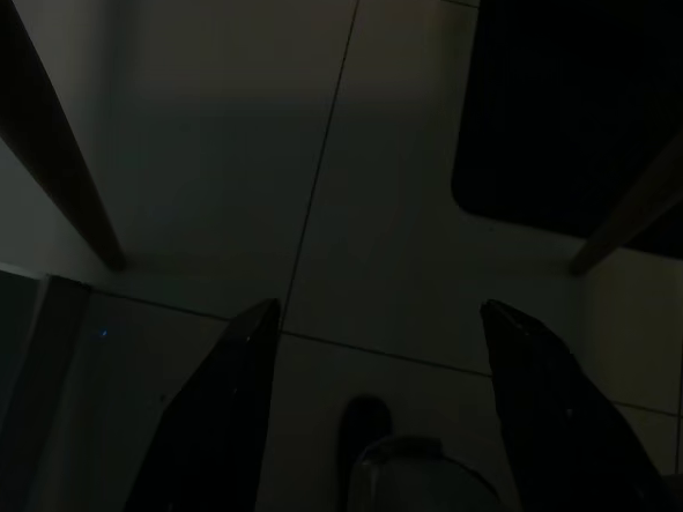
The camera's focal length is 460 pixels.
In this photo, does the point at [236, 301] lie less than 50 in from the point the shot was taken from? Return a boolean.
True

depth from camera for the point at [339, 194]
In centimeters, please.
Roughly 69.0 cm from the viewpoint.

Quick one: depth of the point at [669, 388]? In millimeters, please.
The depth is 657 mm.

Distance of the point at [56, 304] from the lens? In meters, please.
Looks like 0.583 m.

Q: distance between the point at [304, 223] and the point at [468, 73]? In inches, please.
roughly 14.3 in

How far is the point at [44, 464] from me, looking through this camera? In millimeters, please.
Close to 599 mm.

